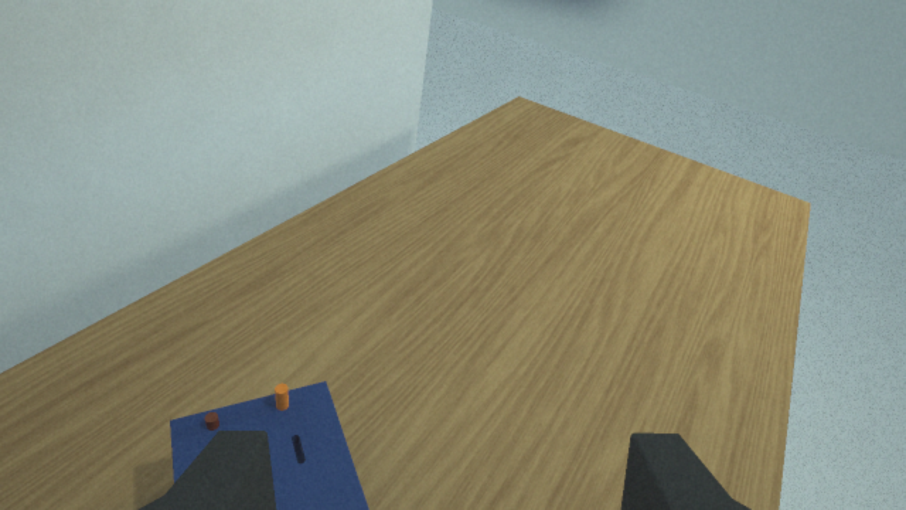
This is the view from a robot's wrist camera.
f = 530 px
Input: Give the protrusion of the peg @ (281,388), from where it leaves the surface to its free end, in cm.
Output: 1.7
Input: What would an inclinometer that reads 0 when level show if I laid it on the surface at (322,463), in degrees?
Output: 0
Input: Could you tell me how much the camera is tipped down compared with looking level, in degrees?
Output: 37
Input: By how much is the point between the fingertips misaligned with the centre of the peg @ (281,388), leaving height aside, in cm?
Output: 17.6
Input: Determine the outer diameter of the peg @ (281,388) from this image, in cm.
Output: 0.8
